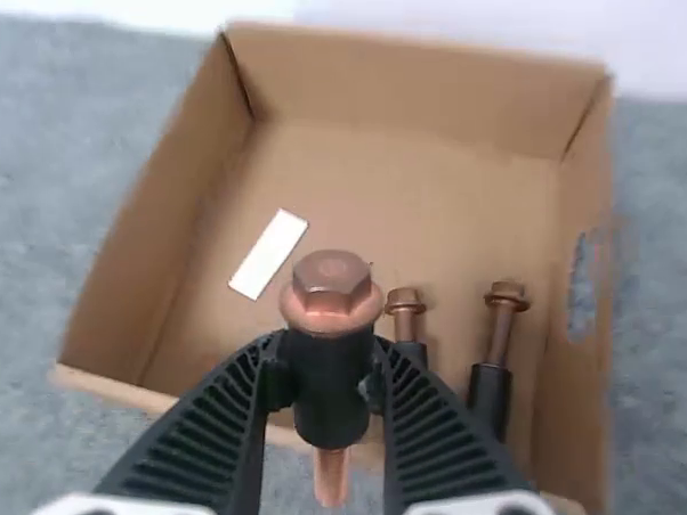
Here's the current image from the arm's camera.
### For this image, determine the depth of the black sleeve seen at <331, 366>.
Roughly 11.4 centimetres.

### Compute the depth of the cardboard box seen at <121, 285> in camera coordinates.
Roughly 22.3 centimetres.

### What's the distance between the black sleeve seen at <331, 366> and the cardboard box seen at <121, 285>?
Roughly 14.3 centimetres.

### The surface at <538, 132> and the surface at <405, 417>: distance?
Roughly 21.6 centimetres.

